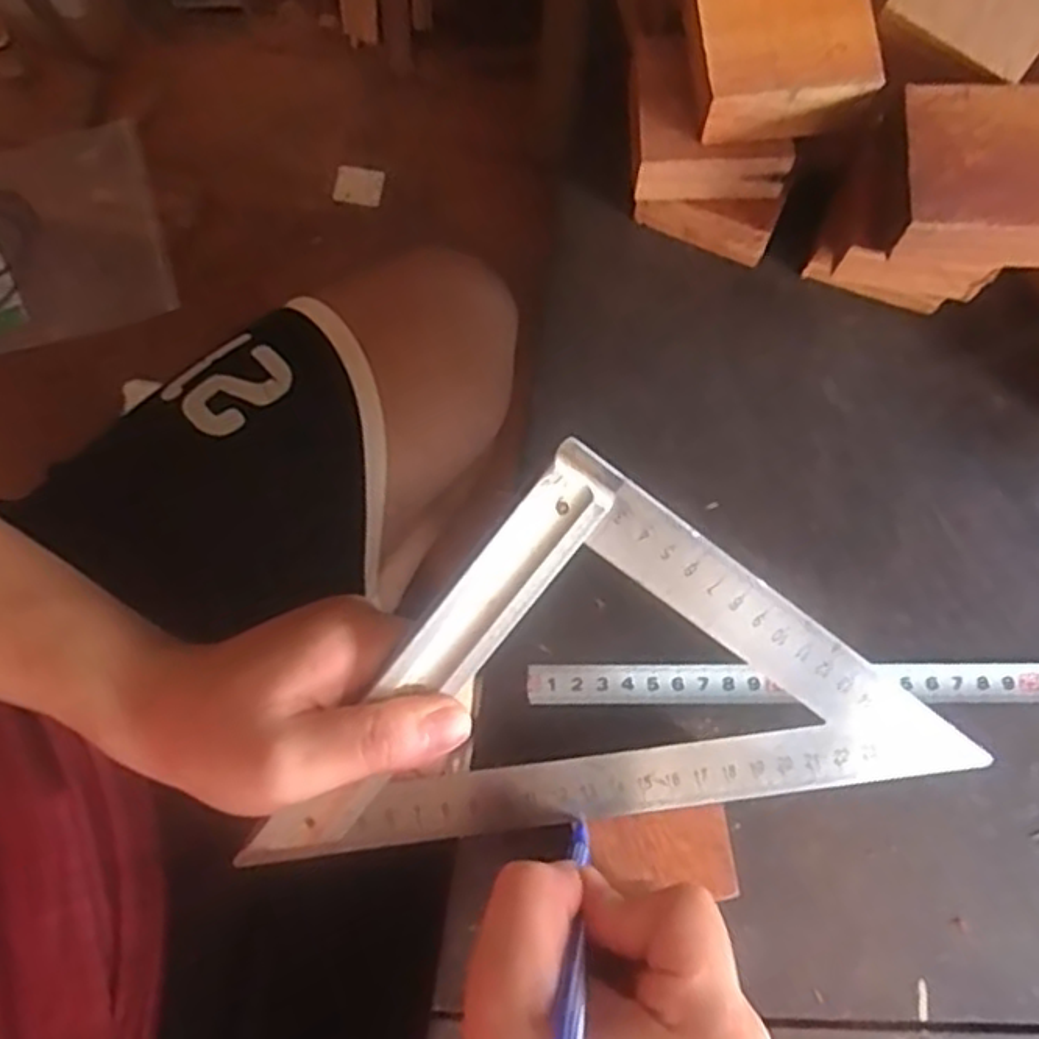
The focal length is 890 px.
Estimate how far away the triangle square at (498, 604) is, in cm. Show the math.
Edges: (235, 860), (994, 760)
Real size ≈ 26.9 cm
Size in the image = √((994 - 235)² + (860 - 760)²) = 766 px
Depth = focal length · real size / size in the image = 890 · 26.9 / 766 = 31.3 cm
